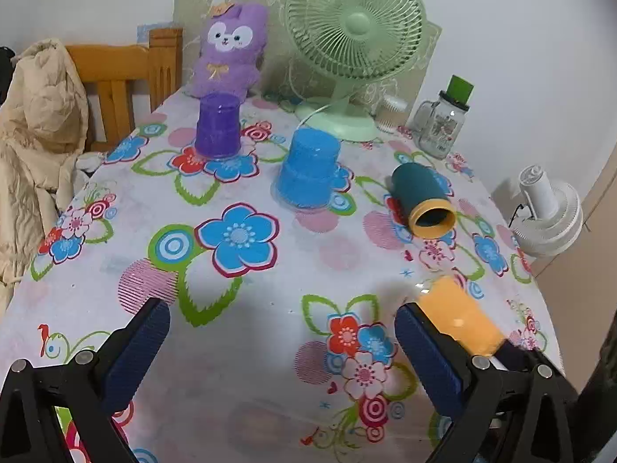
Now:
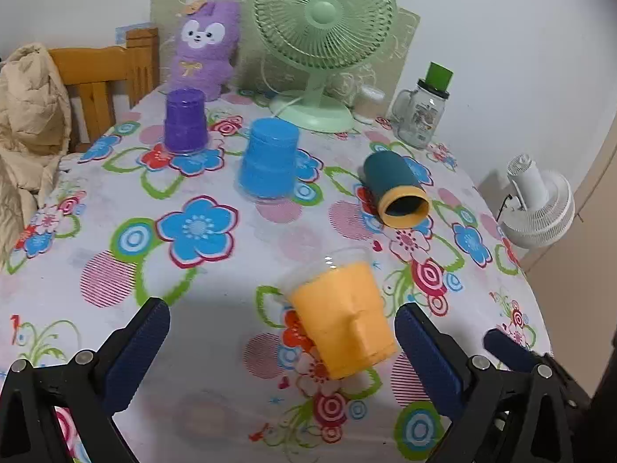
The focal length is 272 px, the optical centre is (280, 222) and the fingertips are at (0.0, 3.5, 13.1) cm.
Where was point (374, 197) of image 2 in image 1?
[404, 208]
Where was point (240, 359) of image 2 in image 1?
[290, 367]
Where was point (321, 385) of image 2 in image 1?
[366, 389]
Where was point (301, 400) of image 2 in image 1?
[348, 403]
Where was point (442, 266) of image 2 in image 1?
[466, 275]
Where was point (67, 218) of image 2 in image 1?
[97, 222]
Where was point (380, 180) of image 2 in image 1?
[410, 192]
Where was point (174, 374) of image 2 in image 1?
[226, 383]
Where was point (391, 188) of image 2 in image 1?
[423, 201]
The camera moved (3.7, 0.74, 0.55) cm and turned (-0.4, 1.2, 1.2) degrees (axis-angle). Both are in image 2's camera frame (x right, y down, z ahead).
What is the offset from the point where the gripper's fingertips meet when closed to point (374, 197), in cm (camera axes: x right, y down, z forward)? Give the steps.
Same point in image 1: (404, 208)
Lens distortion: too large to triangulate
Estimated depth ~ 33.0 cm
Right of the camera ~ 12.0 cm
Down from the camera ~ -3.1 cm
From the fingertips = (right, down, depth) - fingertips = (12.0, -3.1, 33.0) - (0.0, 3.5, 13.1) = (12.0, -6.6, 19.9) cm
Between the fingers? no
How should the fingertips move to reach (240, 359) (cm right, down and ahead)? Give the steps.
Same point in image 1: (290, 367)
Lens distortion: too large to triangulate
Estimated depth ~ 18.6 cm
Right of the camera ~ -3.0 cm
Down from the camera ~ 10.4 cm
From the fingertips = (right, down, depth) - fingertips = (-3.0, 10.4, 18.6) - (0.0, 3.5, 13.1) = (-3.0, 6.9, 5.5) cm
Between the fingers? no
